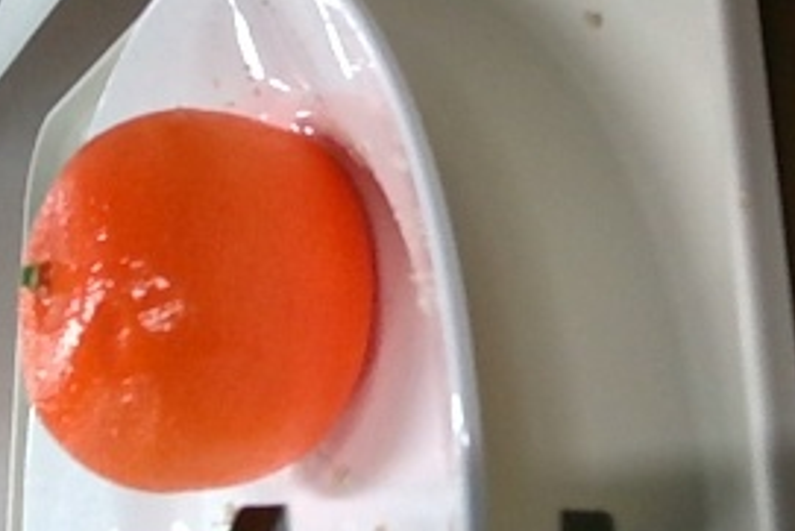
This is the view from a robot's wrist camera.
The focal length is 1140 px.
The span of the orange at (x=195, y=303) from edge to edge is 6.8cm.
